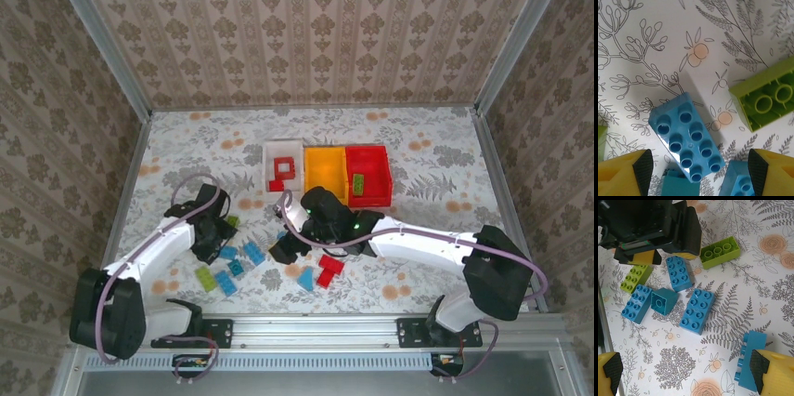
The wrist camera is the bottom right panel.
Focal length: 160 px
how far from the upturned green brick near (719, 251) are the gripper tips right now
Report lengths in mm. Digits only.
217

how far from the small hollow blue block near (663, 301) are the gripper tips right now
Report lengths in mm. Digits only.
171

